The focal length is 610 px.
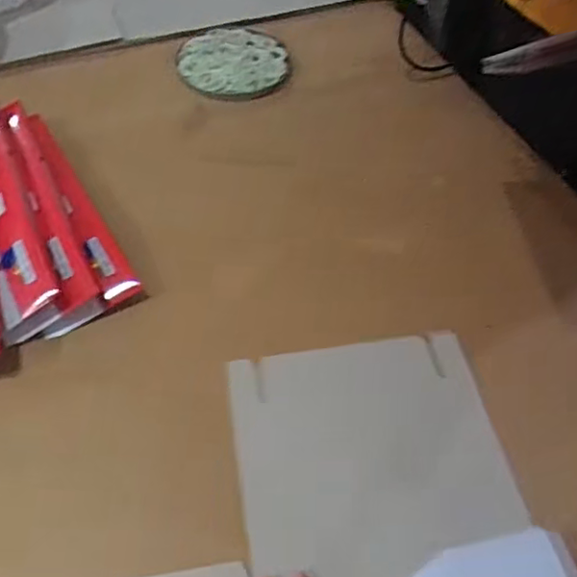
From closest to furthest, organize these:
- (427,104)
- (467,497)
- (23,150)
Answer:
(467,497) < (23,150) < (427,104)

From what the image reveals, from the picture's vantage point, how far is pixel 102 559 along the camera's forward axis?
23.03 inches

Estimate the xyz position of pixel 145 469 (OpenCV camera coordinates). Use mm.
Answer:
(-139, 176, 595)

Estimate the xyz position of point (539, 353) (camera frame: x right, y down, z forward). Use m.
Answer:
(0.250, 0.065, 0.609)

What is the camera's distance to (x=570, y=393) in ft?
1.921

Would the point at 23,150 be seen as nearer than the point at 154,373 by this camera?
No

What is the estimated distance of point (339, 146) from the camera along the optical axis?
0.780 metres

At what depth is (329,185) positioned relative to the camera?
73.7 cm

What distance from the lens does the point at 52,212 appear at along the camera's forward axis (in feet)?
2.220

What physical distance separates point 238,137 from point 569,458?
1.760 ft

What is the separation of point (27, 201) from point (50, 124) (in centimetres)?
17.2

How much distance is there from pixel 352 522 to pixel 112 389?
264 millimetres

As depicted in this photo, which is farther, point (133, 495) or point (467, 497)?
point (133, 495)

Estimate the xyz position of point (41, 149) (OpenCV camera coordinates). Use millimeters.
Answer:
(-300, -169, 743)

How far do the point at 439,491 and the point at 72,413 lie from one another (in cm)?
36.1

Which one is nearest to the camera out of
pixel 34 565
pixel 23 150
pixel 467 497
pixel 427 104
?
pixel 467 497

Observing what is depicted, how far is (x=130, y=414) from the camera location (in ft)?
1.988

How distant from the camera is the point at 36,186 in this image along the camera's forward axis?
694 millimetres

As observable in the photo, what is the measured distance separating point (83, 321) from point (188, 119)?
336mm

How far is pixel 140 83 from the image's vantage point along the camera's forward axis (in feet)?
2.833

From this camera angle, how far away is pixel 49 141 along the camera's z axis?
75.6 centimetres

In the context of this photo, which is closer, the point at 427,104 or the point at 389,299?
the point at 389,299

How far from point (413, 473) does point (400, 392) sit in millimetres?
74
